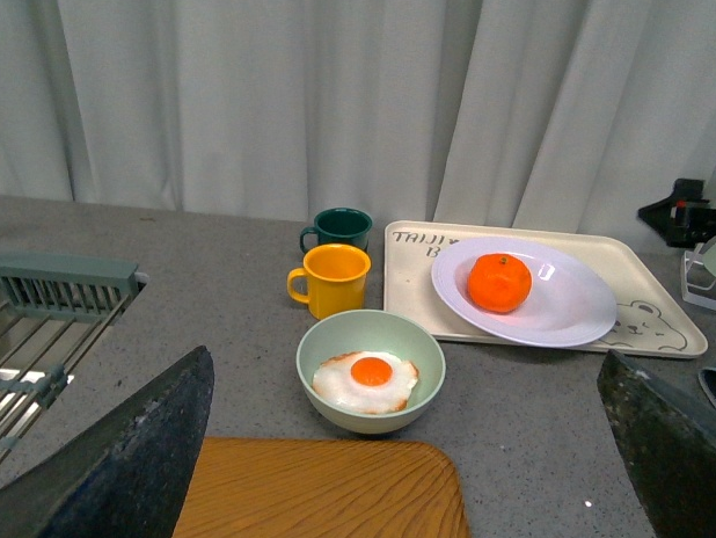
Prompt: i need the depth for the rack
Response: 23.9 inches

